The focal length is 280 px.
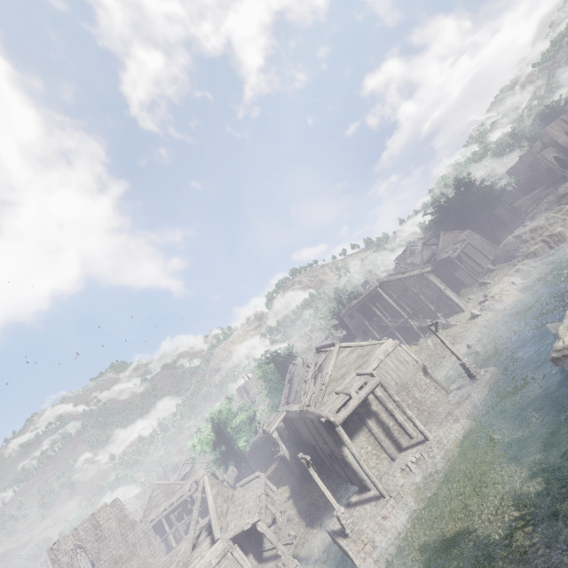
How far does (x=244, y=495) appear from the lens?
2333 cm

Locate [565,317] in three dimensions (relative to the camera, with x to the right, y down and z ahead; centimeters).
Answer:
(1781, 210, 1795)

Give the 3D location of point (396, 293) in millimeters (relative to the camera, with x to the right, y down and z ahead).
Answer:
(15145, 1257, 38312)

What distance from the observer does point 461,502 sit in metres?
14.4

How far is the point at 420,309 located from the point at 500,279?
10.2 m

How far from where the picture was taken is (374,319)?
40.2 metres

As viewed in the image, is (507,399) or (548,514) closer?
(548,514)

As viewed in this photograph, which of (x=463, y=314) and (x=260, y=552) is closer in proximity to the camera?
(x=260, y=552)

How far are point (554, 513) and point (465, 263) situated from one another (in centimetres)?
3837

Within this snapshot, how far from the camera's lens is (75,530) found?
94.8 feet

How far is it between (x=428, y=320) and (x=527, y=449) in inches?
922

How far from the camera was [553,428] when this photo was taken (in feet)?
45.9

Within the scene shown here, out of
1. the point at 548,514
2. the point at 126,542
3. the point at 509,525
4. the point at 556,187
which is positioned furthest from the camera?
the point at 556,187

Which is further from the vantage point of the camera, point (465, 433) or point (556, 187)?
point (556, 187)

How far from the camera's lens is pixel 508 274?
34844 mm

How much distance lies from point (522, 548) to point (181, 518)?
45235mm

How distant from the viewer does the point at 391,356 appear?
76.5ft

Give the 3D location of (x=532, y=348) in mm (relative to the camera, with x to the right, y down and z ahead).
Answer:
(18329, 4754, 20984)

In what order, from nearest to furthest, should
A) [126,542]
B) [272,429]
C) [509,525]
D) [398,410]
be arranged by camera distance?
[509,525] → [398,410] → [272,429] → [126,542]

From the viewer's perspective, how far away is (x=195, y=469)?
2178 inches

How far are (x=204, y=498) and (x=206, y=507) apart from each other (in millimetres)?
1195

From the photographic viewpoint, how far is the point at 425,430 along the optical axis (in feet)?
61.6

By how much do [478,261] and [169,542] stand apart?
60.5 m
